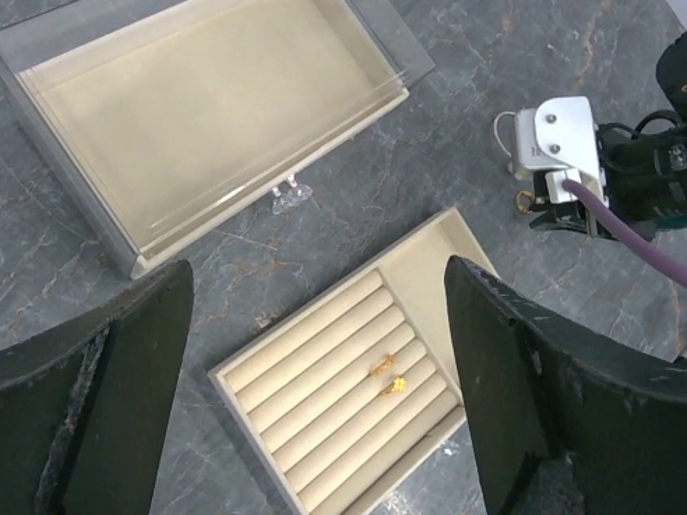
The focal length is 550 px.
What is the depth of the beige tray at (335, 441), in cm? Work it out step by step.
Real size ≈ 13.5 cm
Opposite edges: (327, 292), (435, 449)
Size in pixels = √((435 − 327)² + (449 − 292)²) = 191 px
Depth = focal length × real size / size in pixels = 550 × 13.5 / 191 = 38.9 cm
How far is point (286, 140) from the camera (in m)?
0.387
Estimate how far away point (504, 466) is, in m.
0.102
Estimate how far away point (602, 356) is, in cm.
8.2
